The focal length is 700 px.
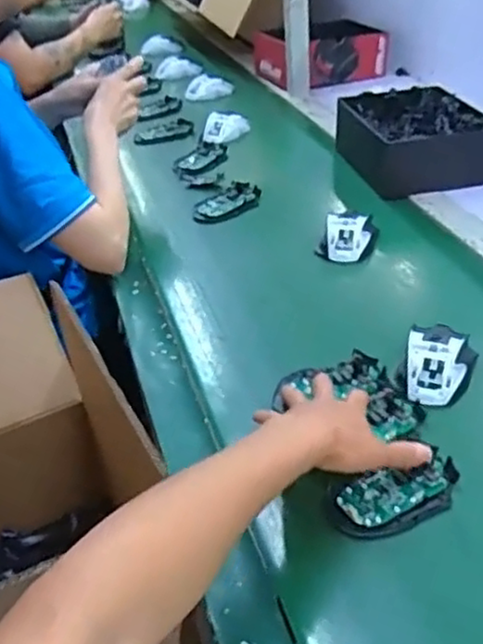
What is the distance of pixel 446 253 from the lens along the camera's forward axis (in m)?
0.907

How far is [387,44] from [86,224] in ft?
3.159

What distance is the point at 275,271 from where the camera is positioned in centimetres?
90.7

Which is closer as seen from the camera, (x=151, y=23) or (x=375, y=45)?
(x=375, y=45)

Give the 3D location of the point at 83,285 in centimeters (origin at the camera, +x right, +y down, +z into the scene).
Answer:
(-24.4, -5.5, 108.4)

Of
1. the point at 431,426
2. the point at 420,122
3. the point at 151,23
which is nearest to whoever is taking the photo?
the point at 431,426

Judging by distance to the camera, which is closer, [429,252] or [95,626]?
[95,626]

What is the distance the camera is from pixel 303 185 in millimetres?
1081

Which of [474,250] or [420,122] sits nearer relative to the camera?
[474,250]

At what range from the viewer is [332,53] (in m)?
1.499

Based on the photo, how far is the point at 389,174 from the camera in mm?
1072

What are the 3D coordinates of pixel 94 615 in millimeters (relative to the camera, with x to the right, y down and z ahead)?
(-70, 139, 326)

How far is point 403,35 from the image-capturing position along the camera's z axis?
1.541 m

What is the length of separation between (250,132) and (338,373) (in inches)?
29.16

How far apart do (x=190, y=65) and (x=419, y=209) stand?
0.888 m

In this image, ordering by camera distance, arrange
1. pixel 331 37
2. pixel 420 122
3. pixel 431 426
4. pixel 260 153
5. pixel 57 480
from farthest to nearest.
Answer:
pixel 331 37
pixel 260 153
pixel 420 122
pixel 57 480
pixel 431 426

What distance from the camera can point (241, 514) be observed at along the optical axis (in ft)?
1.423

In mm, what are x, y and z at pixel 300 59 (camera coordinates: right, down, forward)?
(117, -522, 1426)

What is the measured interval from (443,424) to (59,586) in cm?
41.1

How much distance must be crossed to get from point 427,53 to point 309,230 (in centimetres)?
77.6

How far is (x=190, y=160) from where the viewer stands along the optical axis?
1.206 metres

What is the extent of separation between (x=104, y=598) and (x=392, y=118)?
0.998 meters

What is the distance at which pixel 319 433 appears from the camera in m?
0.515
